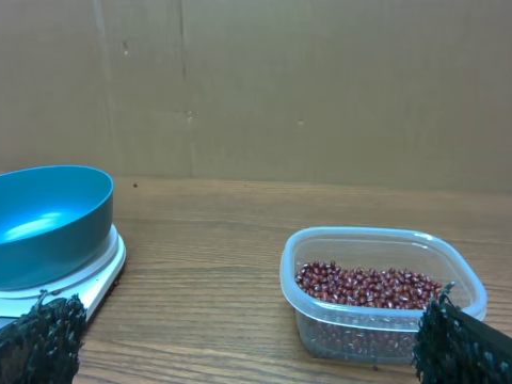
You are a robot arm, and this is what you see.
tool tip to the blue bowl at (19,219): 41 cm
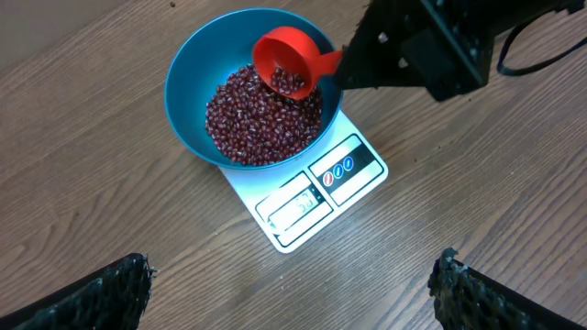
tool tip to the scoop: 21 cm
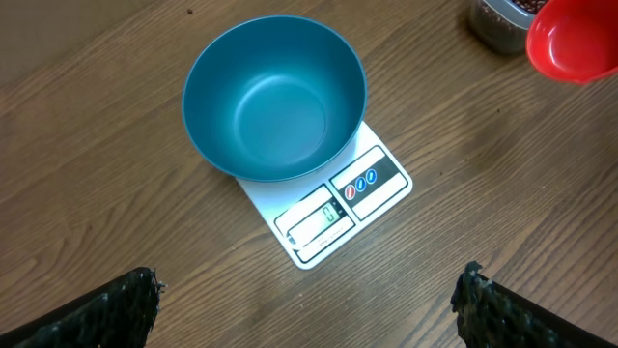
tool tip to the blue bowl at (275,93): 29 cm
